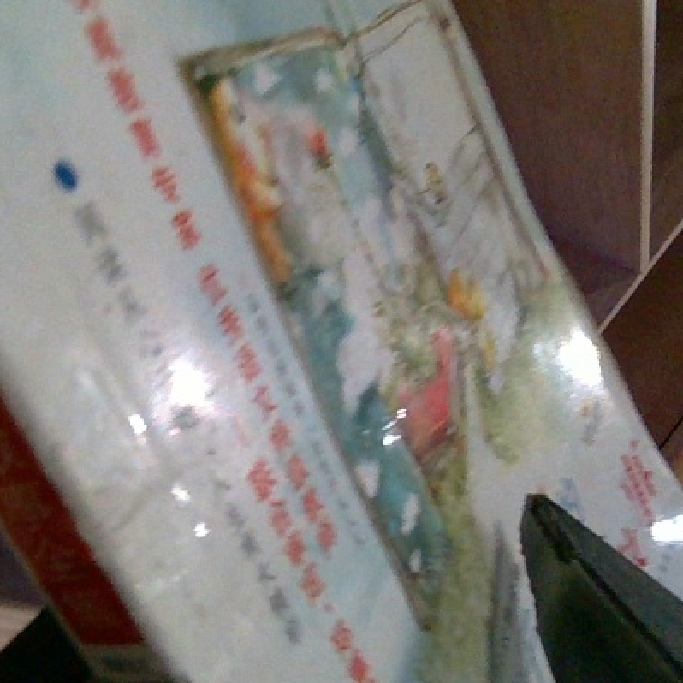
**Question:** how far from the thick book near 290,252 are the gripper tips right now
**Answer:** 4.1 centimeters

